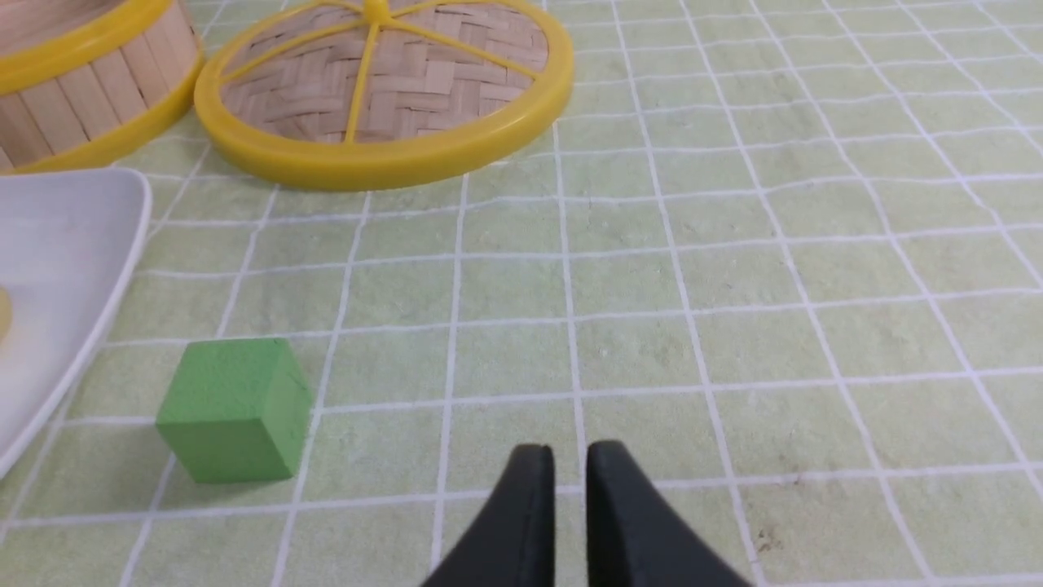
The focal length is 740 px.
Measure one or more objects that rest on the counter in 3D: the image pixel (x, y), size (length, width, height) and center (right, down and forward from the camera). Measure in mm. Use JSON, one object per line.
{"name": "green block", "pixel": [231, 411], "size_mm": [36, 34, 36], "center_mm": [-95, 42, 258]}

